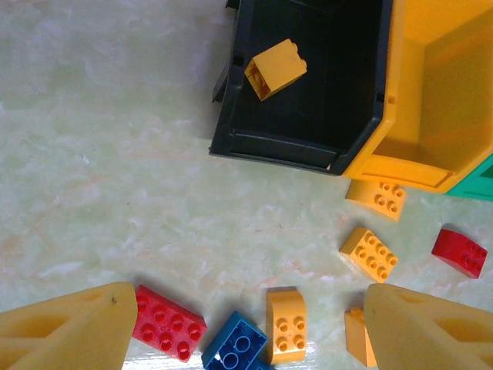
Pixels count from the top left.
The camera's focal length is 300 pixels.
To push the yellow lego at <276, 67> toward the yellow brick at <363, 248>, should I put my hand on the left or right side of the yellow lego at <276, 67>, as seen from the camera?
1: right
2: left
2
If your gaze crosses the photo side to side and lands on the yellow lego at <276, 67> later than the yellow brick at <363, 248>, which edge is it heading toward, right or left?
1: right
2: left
2
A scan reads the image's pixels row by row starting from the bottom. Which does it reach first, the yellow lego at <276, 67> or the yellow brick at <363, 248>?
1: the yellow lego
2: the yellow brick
2
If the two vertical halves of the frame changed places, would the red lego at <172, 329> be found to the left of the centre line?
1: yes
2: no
2
